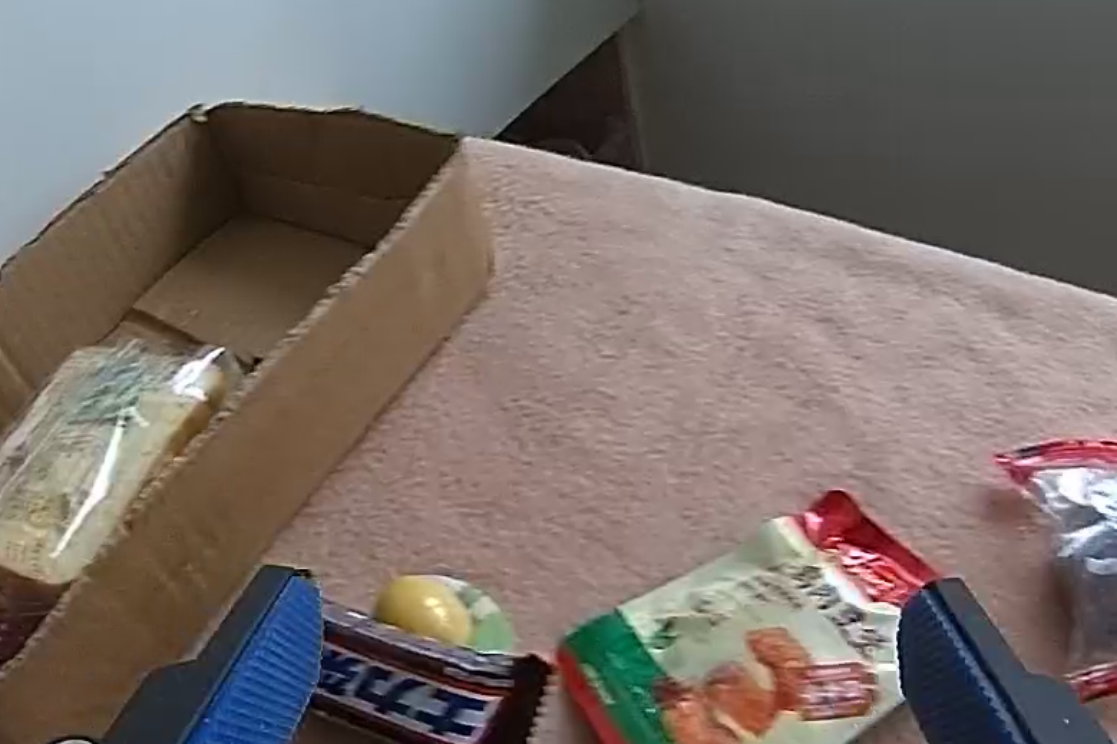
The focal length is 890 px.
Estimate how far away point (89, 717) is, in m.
0.205
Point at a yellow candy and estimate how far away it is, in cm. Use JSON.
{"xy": [419, 605], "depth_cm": 22.9}
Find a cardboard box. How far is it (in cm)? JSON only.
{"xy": [314, 242], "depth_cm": 37.6}
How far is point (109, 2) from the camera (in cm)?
36.2
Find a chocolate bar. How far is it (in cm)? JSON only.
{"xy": [466, 708], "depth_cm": 19.9}
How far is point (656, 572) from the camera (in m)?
0.246
